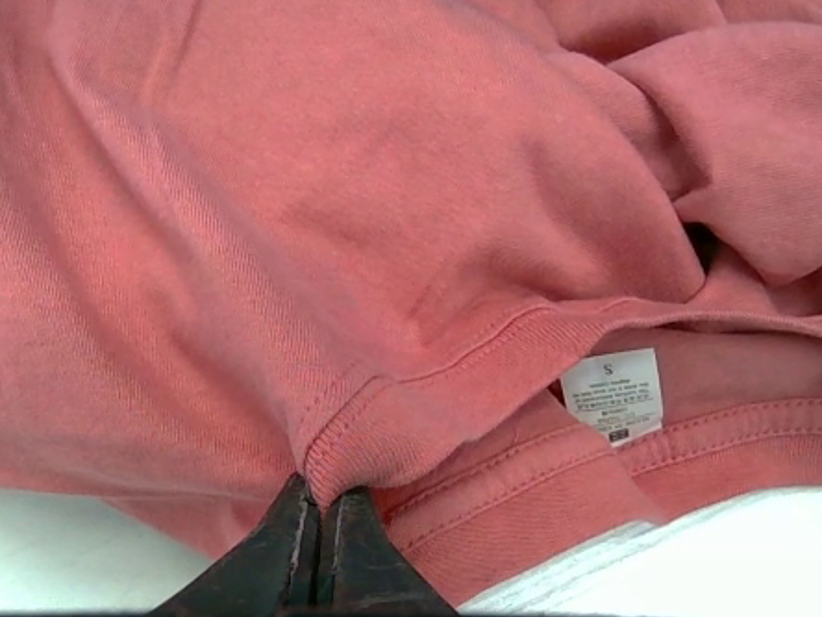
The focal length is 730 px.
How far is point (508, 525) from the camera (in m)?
0.18
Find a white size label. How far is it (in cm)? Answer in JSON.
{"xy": [613, 390], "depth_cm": 19.5}
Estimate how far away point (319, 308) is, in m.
0.16
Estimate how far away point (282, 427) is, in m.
0.15
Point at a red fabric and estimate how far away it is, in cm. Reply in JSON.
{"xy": [152, 236], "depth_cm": 15.9}
